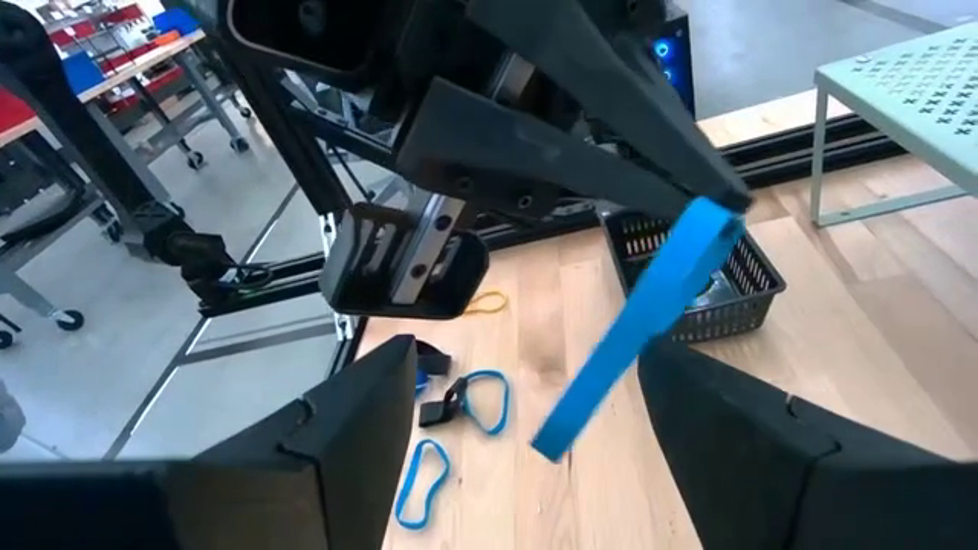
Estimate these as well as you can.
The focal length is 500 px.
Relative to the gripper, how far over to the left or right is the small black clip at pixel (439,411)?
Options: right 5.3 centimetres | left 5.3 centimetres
left 5.3 centimetres
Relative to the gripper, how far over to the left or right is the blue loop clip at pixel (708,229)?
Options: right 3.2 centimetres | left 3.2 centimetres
right 3.2 centimetres
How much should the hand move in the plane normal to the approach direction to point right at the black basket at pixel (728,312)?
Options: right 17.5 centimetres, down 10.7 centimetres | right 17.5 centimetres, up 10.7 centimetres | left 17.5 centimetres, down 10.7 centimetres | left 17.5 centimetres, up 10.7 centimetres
right 17.5 centimetres, down 10.7 centimetres
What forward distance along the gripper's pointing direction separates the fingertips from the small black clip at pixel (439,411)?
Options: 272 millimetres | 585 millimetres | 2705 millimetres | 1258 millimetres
272 millimetres
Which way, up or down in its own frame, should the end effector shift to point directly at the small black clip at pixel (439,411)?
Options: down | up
down
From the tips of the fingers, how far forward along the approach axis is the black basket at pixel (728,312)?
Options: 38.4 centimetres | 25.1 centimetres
25.1 centimetres
